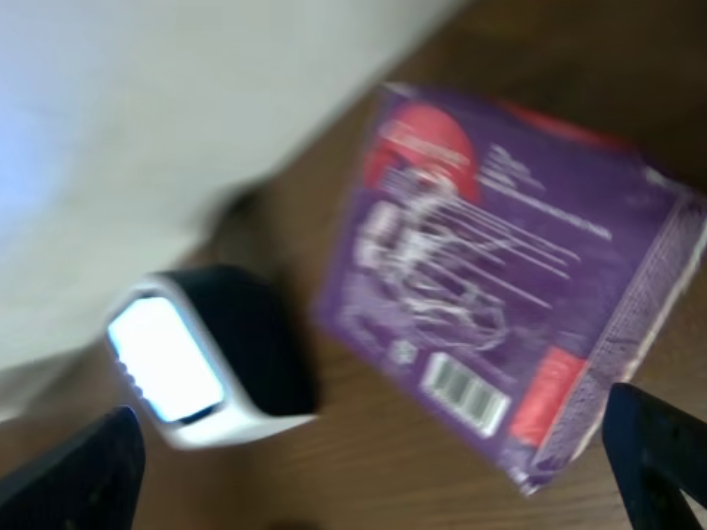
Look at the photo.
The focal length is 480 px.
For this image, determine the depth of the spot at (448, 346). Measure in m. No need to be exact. 0.18
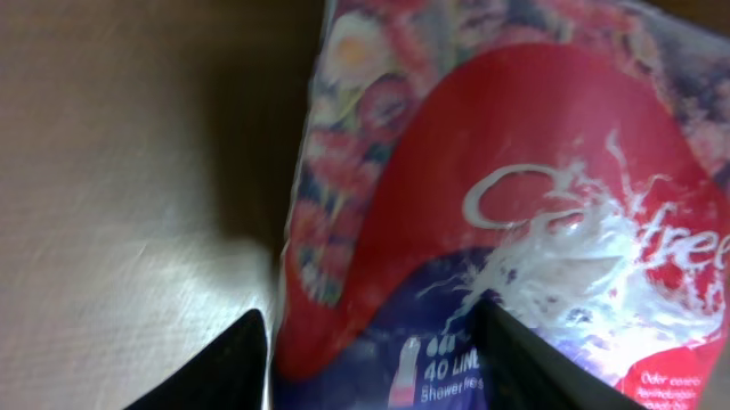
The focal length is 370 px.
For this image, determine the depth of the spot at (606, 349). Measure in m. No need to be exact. 0.10
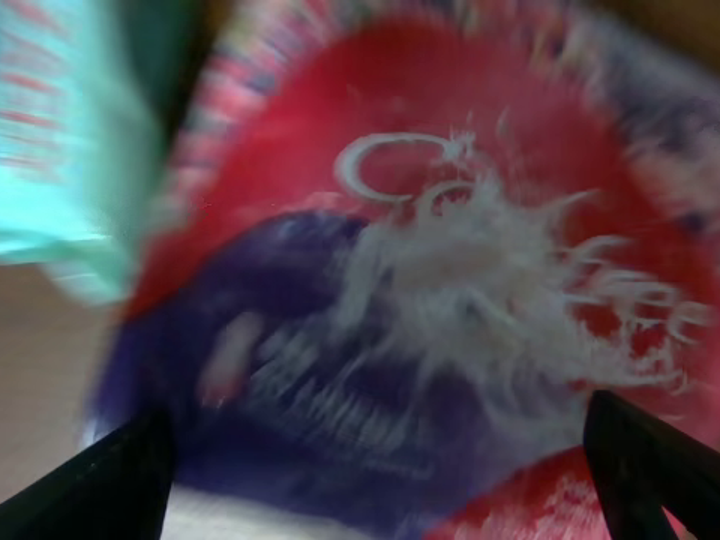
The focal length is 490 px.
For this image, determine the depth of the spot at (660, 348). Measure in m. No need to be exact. 0.10
